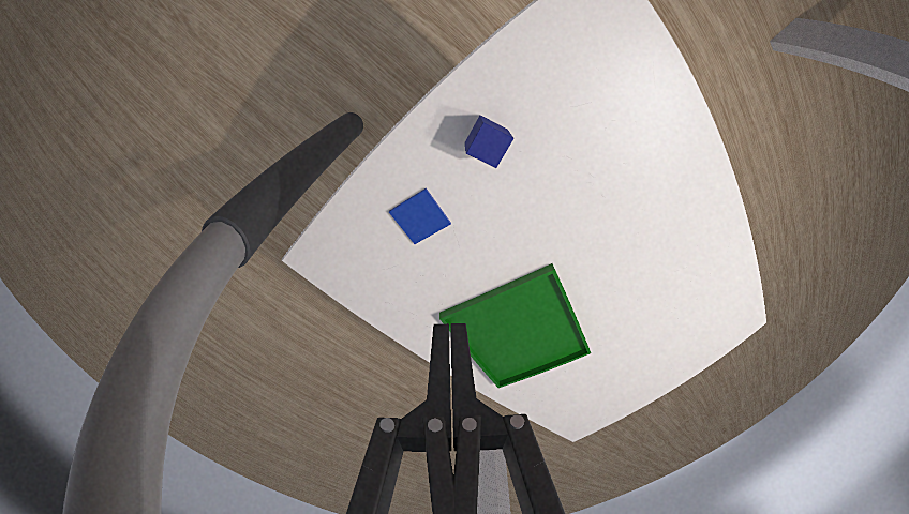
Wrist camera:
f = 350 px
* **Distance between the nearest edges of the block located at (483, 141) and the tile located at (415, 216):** 7 cm
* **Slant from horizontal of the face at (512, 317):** 0°
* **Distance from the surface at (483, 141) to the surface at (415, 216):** 14 cm
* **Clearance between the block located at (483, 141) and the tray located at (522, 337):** 18 cm
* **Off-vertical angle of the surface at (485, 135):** 89°
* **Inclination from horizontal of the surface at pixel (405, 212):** 0°
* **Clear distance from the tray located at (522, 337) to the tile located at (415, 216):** 12 cm
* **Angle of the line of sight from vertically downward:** 34°
